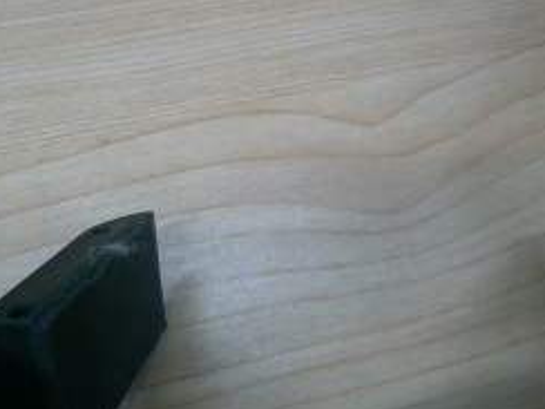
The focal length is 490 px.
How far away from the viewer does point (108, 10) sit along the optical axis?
0.167m

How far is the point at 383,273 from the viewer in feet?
0.412

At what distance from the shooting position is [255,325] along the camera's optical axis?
121 mm

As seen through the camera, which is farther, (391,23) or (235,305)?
(391,23)

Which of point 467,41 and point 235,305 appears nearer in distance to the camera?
point 235,305

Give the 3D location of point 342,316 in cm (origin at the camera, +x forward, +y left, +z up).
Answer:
(12.1, -1.8, -2.9)

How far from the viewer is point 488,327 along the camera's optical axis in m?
0.119

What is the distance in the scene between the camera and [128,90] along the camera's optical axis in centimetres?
15.3

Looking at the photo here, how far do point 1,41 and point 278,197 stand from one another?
0.100m

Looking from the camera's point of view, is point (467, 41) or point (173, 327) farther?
point (467, 41)

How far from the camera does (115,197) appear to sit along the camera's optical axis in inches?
5.36

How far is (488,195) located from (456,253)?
0.069 feet

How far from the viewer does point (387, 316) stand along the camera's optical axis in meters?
0.121

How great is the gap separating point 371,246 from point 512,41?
0.090 metres

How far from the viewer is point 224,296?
0.409 feet

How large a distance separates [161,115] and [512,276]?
110 mm

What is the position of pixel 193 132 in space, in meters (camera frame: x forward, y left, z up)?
(0.145, 0.023, 0.021)

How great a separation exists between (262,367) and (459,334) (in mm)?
50

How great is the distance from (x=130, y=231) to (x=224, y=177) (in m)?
0.055

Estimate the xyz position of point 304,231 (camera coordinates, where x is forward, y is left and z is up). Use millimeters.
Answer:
(131, -9, -7)

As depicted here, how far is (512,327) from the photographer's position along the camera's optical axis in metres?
0.119
